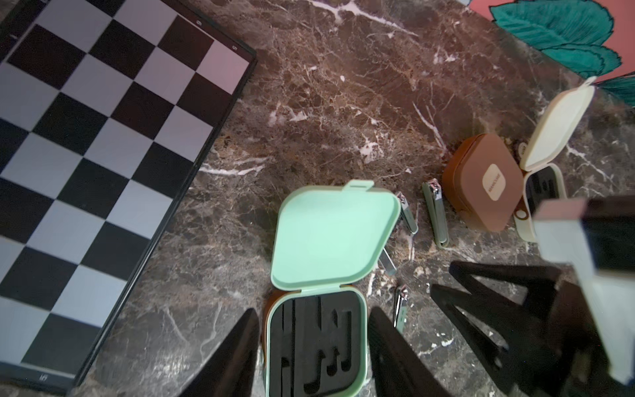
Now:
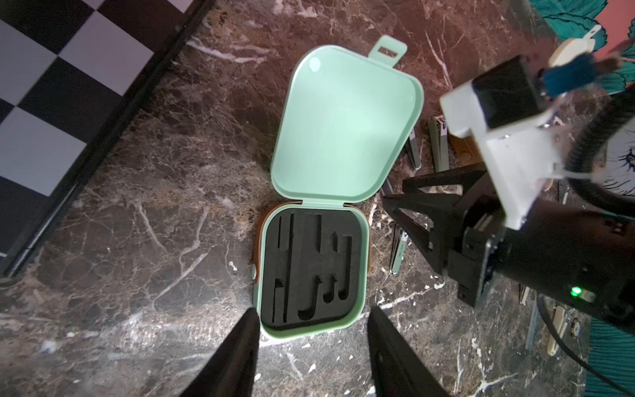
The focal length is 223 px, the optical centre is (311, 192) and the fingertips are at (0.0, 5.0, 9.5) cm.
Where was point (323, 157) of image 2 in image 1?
[315, 254]
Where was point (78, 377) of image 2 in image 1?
out of view
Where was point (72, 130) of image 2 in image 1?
[117, 272]
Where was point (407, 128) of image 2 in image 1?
[389, 225]
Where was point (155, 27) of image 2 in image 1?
[173, 178]
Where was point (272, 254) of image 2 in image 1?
[277, 338]
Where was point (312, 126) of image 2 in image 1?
[301, 237]
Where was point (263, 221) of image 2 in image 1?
[268, 312]
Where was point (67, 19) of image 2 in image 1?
[111, 191]
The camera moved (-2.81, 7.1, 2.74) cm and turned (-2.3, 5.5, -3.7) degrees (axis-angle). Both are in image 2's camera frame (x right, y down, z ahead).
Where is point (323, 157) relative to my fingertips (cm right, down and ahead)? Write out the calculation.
In image 1: (315, 254)
Lens distortion: small
Without the rotation = (315, 254) rotated by (2.3, -5.5, 3.7) degrees = (290, 244)
Disparity in y = 244 − 157 = 87 px
Pixels from centre = 244 − 192 = 52 px
Depth = (focal length × move down − pixels from centre × move ahead) ÷ disparity = (223 × 7.1 − 52 × 2.74) ÷ 87 = (1583.3 − 142.48) ÷ 87 = 1440.82 ÷ 87 = 16.6 cm
Right of the camera = (x − centre x) × depth ÷ focal length = (323 − 311) × 16.6 ÷ 223 = 0.9 cm
Down from the camera = (y − centre y) × depth ÷ focal length = (157 − 192) × 16.6 ÷ 223 = -2.6 cm
From the fingertips = (right, down, depth) − fingertips = (0.9, -2.6, 16.6) − (0.0, 5.0, 9.5) = (0.9, -7.6, 7.1) cm
Between the fingers? no
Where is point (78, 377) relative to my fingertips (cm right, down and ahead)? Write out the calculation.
In image 1: out of view, so can't triangulate
Estimated depth ≈ 14.6 cm
Right of the camera ≈ -15.3 cm
Down from the camera ≈ 11.4 cm
From the fingertips = (right, down, depth) − fingertips = (-15.3, 11.4, 14.6) − (0.0, 5.0, 9.5) = (-15.3, 6.4, 5.1) cm
Between the fingers? no
